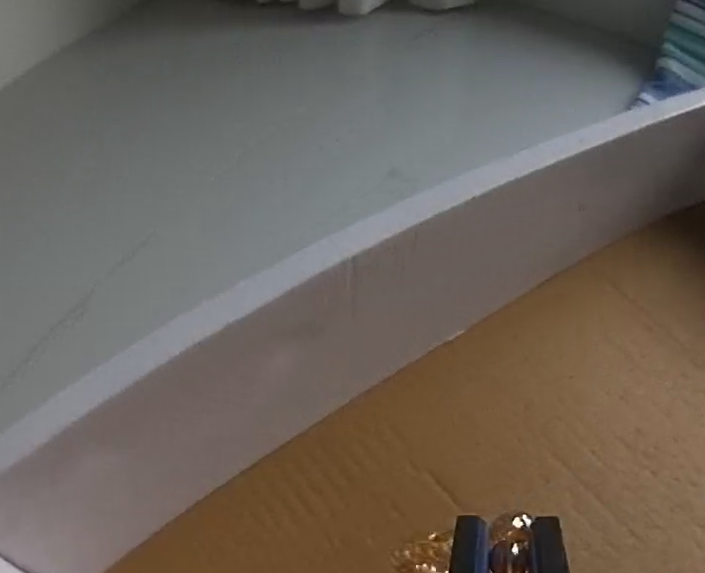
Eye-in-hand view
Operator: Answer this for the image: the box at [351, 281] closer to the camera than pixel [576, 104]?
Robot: yes
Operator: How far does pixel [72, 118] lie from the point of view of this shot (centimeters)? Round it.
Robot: 51 centimeters
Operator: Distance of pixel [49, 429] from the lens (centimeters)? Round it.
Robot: 17 centimeters
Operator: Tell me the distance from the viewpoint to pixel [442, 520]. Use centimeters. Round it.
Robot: 24 centimeters
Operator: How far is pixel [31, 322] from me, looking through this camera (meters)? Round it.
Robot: 0.34 meters
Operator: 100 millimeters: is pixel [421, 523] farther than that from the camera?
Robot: yes
